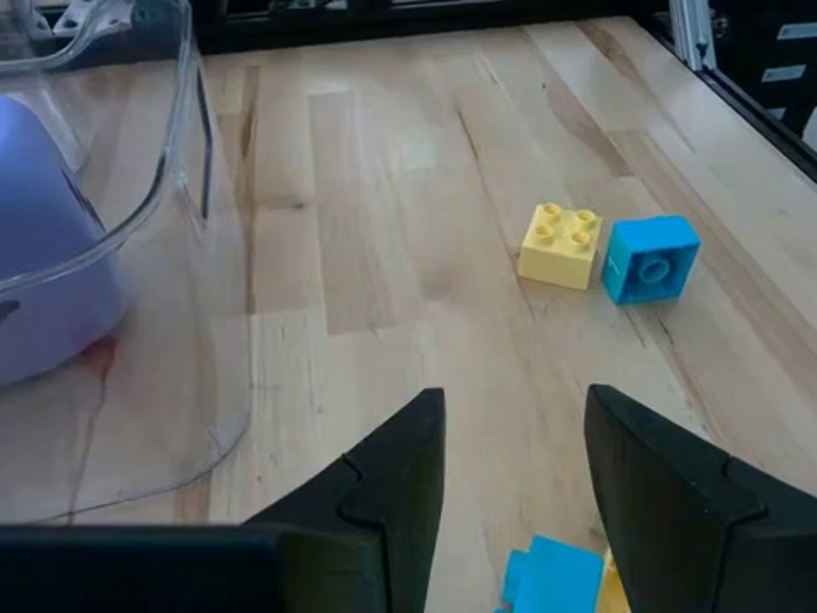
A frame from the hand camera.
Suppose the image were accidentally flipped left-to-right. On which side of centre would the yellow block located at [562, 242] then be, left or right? left
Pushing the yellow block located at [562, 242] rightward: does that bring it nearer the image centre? no
